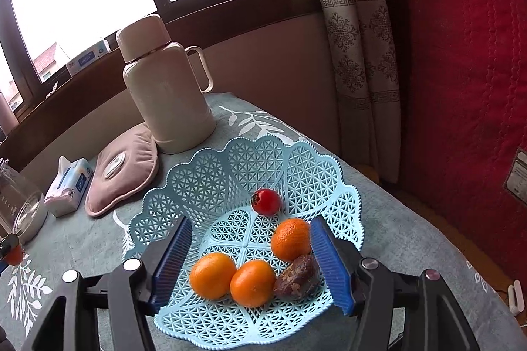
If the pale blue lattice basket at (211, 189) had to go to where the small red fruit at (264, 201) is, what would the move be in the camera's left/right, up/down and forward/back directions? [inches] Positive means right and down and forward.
2.4, 0.3, -1.6
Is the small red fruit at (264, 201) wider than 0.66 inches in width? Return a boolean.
true
